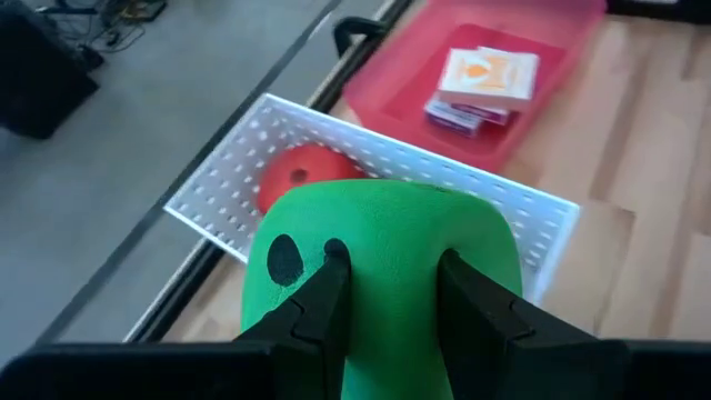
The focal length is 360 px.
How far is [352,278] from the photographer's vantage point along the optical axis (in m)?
0.10

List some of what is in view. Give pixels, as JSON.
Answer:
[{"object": "red die", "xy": [300, 177]}]

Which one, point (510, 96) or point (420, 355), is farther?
point (510, 96)

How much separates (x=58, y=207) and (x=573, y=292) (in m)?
2.31

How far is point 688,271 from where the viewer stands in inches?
11.93

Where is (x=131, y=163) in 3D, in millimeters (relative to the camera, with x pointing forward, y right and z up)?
(1873, -1191, 209)

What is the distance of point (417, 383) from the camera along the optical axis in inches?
3.55

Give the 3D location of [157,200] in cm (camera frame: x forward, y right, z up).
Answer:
(169.7, -95.6, 1.5)

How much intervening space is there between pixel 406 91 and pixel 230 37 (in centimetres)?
215.7

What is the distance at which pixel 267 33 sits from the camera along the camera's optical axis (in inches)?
85.66

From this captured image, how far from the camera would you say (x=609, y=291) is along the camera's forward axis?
309 mm

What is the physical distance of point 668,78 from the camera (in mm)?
400

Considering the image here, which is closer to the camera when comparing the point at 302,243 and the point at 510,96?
the point at 302,243

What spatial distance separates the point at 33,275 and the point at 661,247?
223.5cm

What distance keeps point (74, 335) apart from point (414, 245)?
6.064 feet

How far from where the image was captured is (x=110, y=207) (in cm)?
175.0

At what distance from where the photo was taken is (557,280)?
323 mm

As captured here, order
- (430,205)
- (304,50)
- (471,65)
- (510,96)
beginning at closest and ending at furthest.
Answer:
(430,205) < (510,96) < (471,65) < (304,50)
